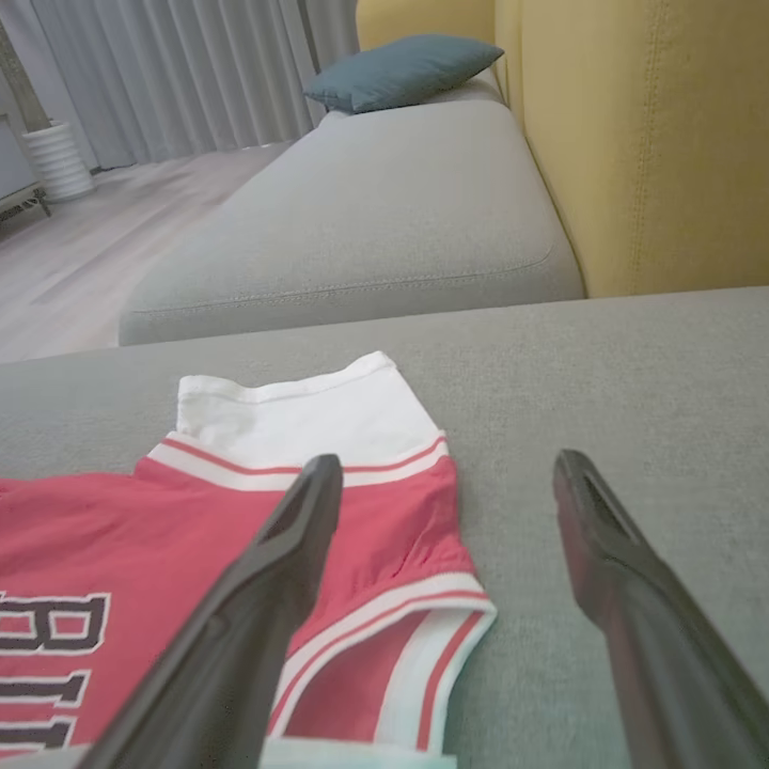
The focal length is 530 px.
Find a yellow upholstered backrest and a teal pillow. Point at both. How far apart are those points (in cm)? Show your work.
Yellow upholstered backrest: at (754, 129), depth ≈ 40.2 cm
Teal pillow: at (422, 65), depth ≈ 143.8 cm
Difference in the image plane ≈ 82.2 cm
Depth difference = 143.8 - 40.2 = 103.6 cm
Total distance = √(difference in the image plane² + depth difference²) = √(82.2² + 103.6²) = 132.2 cm
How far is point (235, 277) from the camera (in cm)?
60.3
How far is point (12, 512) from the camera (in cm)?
23.6
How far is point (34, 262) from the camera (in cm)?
203.8
